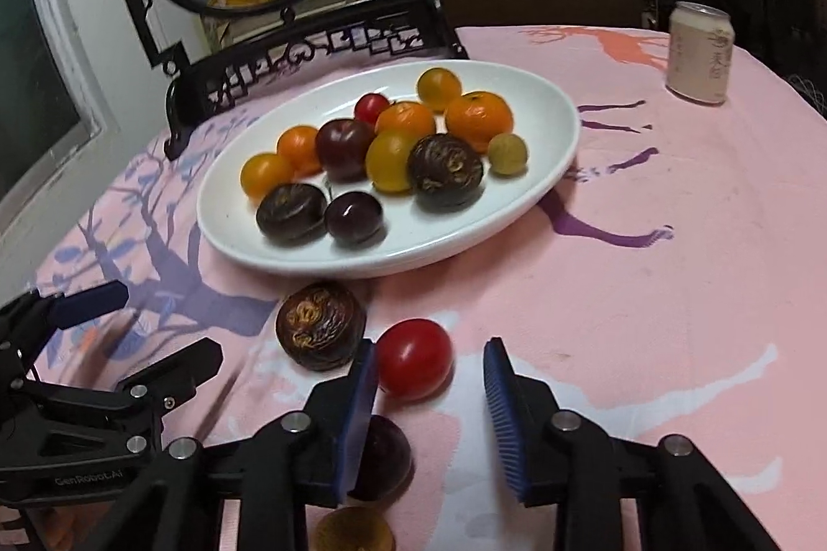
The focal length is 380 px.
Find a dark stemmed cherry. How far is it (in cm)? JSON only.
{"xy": [384, 458], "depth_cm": 10.9}
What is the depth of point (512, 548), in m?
0.096
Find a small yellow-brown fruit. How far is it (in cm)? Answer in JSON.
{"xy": [353, 539], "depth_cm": 9.0}
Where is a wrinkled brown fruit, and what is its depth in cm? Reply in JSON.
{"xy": [320, 325], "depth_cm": 15.3}
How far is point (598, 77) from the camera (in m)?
0.325
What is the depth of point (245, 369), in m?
0.163
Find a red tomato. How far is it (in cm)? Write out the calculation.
Pixel: (414, 356)
Edges: (410, 319), (421, 400)
Span in pixels = √((421 - 410)² + (400 - 319)²) = 82 px
True span ≈ 3.1 cm
Distance from the camera = focal length · true span / span in pixels = 380 · 3.1 / 82 = 14.4 cm
